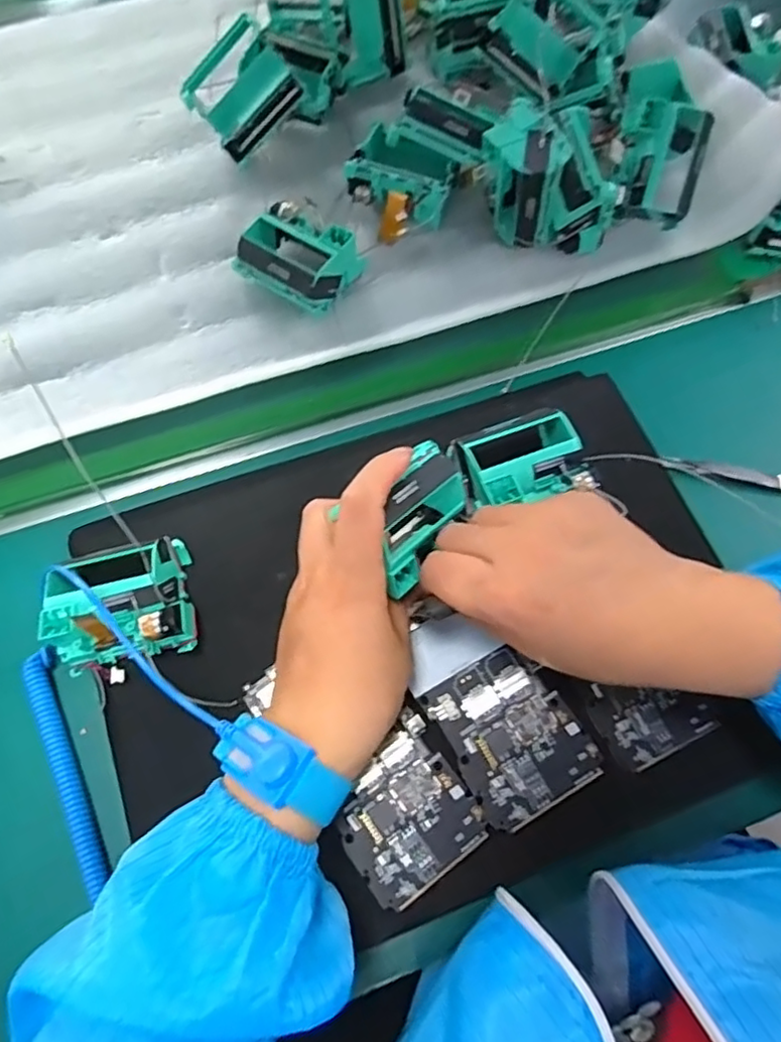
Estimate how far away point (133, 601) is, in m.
0.31
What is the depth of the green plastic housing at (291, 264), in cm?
40.7
